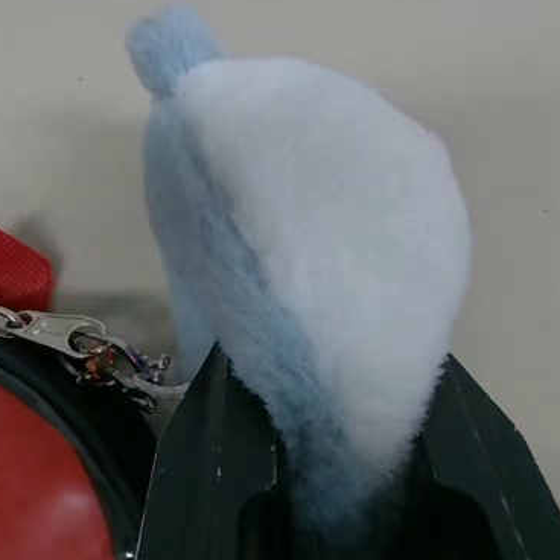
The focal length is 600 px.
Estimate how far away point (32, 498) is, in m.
0.114
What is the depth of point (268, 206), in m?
0.066
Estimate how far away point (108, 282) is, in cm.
13.7
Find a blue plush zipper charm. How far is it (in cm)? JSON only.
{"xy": [308, 276], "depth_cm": 6.4}
